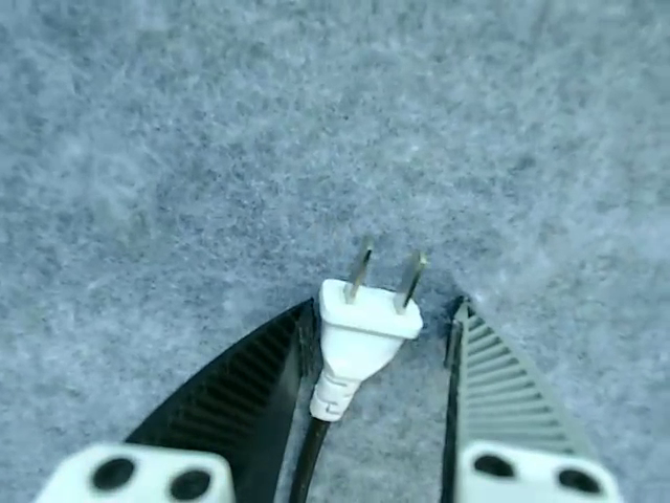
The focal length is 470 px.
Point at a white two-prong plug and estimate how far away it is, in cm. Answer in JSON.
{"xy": [369, 322], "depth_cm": 10.9}
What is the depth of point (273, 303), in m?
0.120
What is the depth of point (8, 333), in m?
0.126
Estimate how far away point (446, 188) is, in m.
0.107
